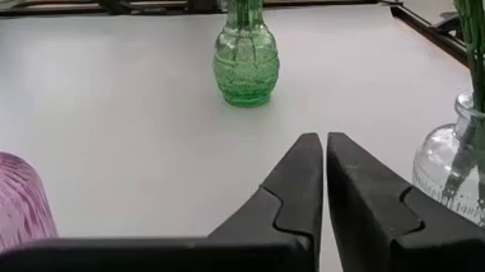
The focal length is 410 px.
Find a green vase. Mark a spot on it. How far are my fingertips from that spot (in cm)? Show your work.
Where the fingertips would meet: pixel (323, 153), depth ~ 10.9 cm
Green vase: pixel (246, 54), depth ~ 43.1 cm
Ahead = object depth - fingertip depth = 43.1 - 10.9 = 32.2 cm
Right of the fingertips ~ -5.0 cm
Down from the fingertips ~ -4.9 cm
Distance = sqrt(ahead**2 + right**2 + down**2) = sqrt(32.2**2 + (-5.0)**2 + (-4.9)**2) = 33.0 cm
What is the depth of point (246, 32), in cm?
43.1
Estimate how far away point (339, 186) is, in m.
0.09
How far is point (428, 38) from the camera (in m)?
0.67
